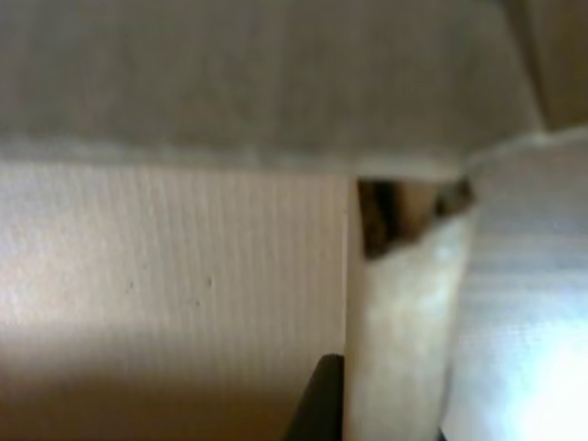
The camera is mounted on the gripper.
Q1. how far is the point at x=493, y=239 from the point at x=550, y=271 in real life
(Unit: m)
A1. 0.036 meters

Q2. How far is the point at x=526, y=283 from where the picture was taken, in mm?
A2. 237 millimeters

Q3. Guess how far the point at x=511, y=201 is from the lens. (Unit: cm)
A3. 23.0 centimeters

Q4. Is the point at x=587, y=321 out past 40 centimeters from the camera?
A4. no

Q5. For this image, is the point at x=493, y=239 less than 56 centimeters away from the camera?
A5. yes

